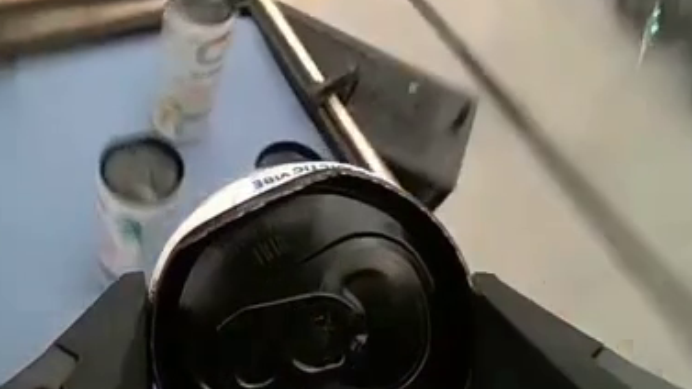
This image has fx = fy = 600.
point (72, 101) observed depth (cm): 55.0
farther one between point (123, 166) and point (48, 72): point (48, 72)
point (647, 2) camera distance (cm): 271.8
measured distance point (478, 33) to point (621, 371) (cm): 235.8
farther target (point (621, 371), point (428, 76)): point (428, 76)
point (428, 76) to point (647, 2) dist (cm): 203.4
